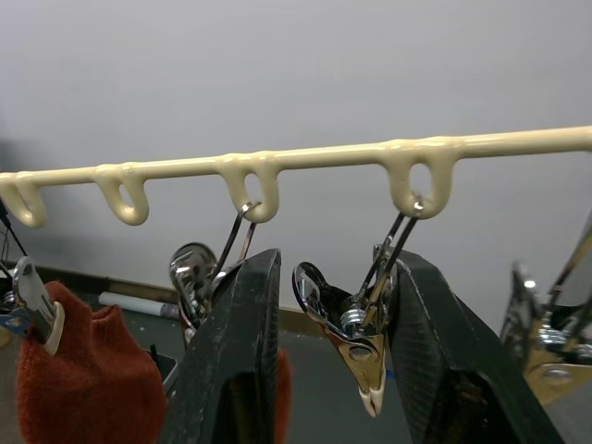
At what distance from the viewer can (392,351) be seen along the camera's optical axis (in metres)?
0.085

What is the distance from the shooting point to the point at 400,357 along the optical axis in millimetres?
80

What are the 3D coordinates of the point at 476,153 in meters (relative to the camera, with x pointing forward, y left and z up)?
(0.085, -0.043, 0.016)

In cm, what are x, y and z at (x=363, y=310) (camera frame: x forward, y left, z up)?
(9.2, -1.7, -2.3)

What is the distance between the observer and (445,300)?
0.237 feet

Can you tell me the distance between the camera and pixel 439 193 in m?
0.093

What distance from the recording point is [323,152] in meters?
0.094

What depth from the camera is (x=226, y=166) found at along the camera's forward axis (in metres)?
0.101

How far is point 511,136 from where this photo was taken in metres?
0.082

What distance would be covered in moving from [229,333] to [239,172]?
0.048 meters

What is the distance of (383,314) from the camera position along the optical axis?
0.088 m

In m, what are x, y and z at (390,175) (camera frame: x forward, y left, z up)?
(0.091, -0.024, 0.011)

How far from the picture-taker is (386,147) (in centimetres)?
8.8
